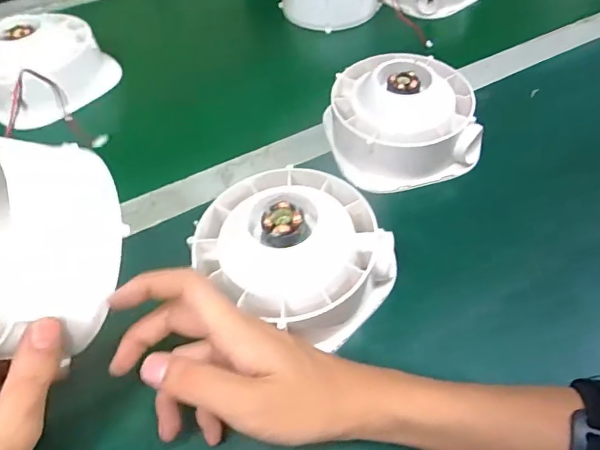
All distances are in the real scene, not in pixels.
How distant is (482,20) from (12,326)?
92.8 centimetres

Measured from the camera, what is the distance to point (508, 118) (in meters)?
0.474

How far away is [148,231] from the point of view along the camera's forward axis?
0.411 m

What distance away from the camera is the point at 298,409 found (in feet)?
0.806

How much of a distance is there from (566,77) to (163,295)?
468 mm

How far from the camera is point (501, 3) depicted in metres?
0.841

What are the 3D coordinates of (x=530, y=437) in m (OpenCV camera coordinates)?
(0.117, 0.107, 0.230)

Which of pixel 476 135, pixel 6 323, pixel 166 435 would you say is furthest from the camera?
pixel 476 135

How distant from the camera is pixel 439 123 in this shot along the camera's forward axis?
39.7 centimetres

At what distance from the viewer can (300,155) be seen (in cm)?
44.5

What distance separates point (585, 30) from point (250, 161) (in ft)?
1.417

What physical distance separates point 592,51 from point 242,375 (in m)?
0.515

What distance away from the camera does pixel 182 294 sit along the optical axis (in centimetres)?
26.7

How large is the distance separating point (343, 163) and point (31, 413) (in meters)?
0.287

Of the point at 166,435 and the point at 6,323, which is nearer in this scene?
the point at 6,323

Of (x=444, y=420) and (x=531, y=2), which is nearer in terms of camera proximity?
(x=444, y=420)

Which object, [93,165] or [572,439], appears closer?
[572,439]

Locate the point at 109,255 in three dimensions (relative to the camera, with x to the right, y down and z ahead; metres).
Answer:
(-0.103, 0.016, 0.271)

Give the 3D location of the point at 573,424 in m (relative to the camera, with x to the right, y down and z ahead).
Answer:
(0.141, 0.102, 0.232)

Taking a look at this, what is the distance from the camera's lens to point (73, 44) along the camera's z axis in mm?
522

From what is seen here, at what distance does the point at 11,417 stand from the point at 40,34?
412mm

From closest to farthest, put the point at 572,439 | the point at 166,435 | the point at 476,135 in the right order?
the point at 572,439 → the point at 166,435 → the point at 476,135

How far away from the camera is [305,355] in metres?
0.269
